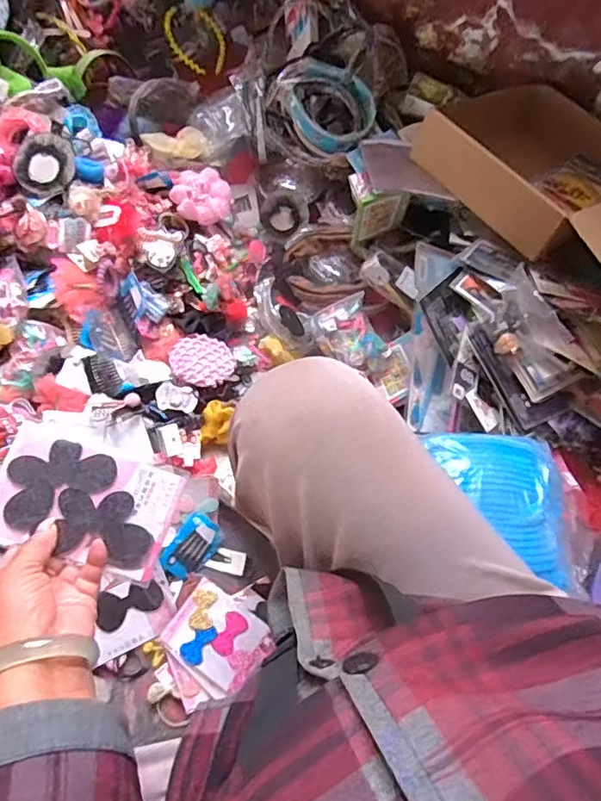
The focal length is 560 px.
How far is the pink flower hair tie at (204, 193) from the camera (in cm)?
92.2
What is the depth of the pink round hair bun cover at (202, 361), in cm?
85.8
